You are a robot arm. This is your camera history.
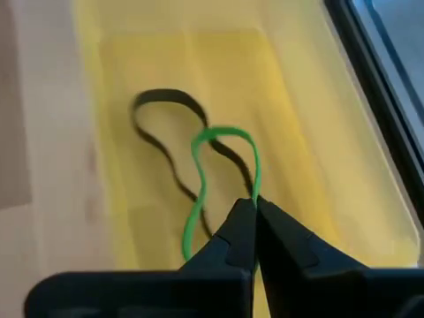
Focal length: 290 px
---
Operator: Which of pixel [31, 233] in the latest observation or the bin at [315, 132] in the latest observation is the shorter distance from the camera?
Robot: pixel [31, 233] in the latest observation
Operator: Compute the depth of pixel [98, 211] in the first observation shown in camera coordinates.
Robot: approximately 8.2 in
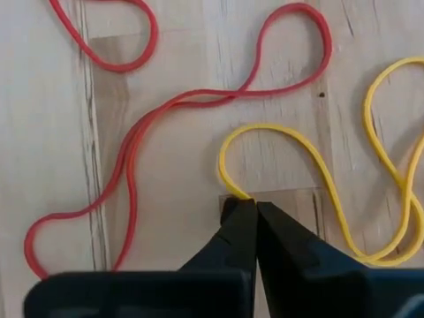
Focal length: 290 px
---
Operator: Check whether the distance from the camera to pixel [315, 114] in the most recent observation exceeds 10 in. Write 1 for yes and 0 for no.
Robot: 0
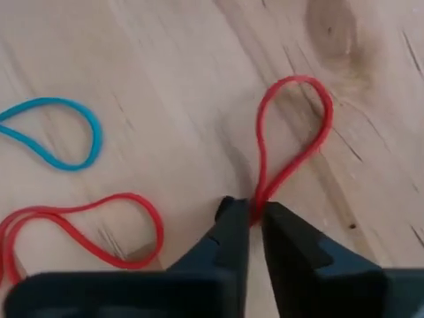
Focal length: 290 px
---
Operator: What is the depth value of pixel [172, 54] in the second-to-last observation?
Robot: approximately 4.7 in
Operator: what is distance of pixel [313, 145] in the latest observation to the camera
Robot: approximately 3.1 in
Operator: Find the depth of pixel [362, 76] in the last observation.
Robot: approximately 2.9 in
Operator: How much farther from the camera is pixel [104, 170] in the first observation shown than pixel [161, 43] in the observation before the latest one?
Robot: 3.9 in
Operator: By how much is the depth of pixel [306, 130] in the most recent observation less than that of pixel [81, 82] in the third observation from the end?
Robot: 6.2 in
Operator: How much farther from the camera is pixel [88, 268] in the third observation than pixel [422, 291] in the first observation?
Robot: 2.5 in
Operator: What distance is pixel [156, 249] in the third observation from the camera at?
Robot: approximately 3.6 in
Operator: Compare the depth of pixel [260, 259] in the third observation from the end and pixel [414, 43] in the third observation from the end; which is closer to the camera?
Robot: pixel [260, 259] in the third observation from the end
